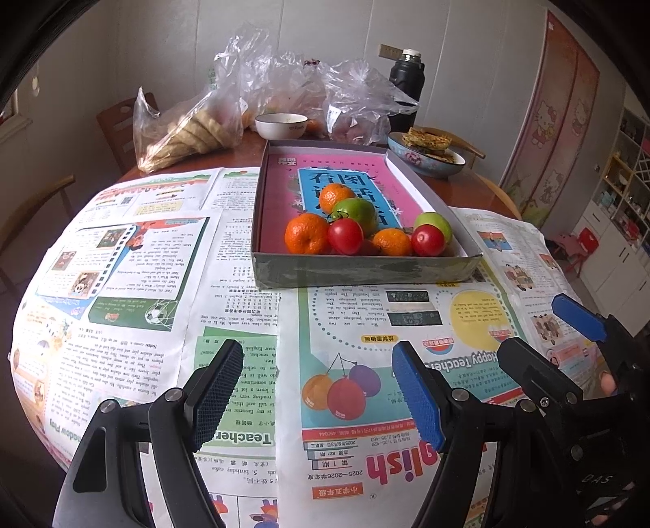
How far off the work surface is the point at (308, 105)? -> 7.9 cm
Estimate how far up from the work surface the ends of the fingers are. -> 4.7 cm
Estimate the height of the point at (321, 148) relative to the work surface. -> 2.6 cm
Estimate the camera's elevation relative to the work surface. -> 16.5 cm
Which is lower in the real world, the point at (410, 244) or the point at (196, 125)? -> the point at (410, 244)
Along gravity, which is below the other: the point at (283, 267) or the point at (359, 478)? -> the point at (359, 478)
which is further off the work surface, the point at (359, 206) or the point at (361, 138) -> the point at (359, 206)
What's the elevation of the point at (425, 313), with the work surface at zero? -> 0.0 cm
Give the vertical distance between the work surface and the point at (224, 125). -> 5.6 cm
